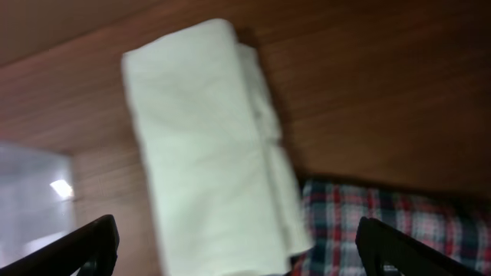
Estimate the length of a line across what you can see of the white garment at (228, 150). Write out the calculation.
Actual size: about 17.3 cm
Opposite edges: (146, 172), (279, 138)
Size in pixels = sqrt((279 - 146)^2 + (172 - 138)^2) = 137 px
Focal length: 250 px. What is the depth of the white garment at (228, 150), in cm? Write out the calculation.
Depth = focal length * actual size / size in pixels = 250 * 17.3 / 137 = 31.6 cm
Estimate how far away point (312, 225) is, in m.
0.28
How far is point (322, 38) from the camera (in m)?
0.35
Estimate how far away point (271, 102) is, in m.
0.34
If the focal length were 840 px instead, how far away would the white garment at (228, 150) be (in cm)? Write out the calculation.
Depth = focal length * actual size / size in pixels = 840 * 17.3 / 137 = 106.1 cm
